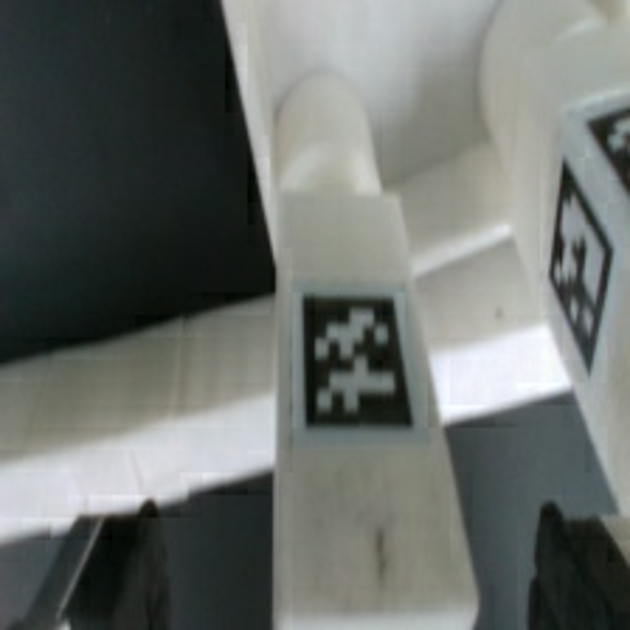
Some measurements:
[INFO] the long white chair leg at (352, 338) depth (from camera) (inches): 3.6
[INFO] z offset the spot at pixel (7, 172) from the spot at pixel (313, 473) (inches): 2.7
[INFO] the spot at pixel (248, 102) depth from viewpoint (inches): 4.7
